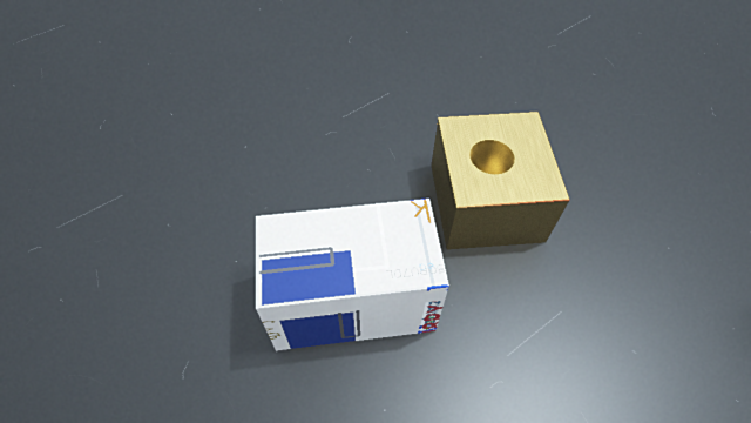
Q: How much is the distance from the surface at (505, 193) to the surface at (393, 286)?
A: approximately 3.5 in
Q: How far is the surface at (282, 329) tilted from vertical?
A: approximately 0°
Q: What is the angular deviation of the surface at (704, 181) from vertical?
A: approximately 90°
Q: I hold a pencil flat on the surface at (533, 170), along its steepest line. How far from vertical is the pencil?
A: approximately 90°
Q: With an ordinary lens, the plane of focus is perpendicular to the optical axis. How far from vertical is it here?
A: approximately 56°
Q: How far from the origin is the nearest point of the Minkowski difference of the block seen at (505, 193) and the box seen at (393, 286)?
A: approximately 0.7 in
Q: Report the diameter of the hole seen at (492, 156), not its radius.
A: approximately 1.0 in
